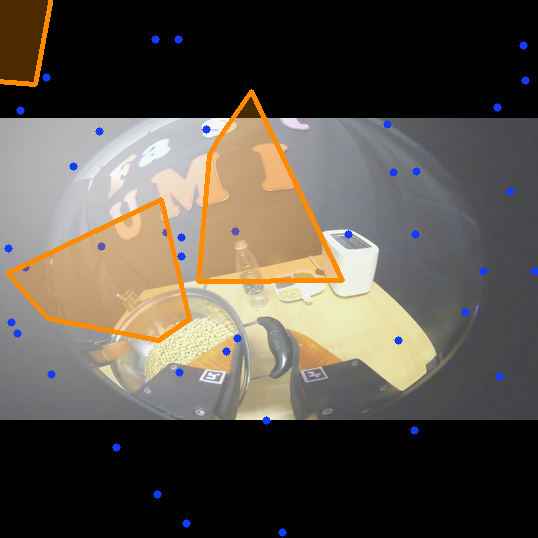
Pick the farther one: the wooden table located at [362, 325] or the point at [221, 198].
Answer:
The point at [221, 198]
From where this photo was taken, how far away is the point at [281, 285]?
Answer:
49.3 centimetres
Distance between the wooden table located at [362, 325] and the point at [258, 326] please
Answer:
27.6 centimetres
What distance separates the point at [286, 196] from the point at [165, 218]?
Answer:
58.2 centimetres
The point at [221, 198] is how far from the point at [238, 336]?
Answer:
62.6 centimetres
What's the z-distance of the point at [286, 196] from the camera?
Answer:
59.2 centimetres
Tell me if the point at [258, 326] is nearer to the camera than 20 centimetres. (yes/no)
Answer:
No
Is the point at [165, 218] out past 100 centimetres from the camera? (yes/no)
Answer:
No
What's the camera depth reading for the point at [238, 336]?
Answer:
12.3 centimetres
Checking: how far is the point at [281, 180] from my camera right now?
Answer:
54.5 centimetres
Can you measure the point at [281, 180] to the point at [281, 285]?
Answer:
50.9 centimetres
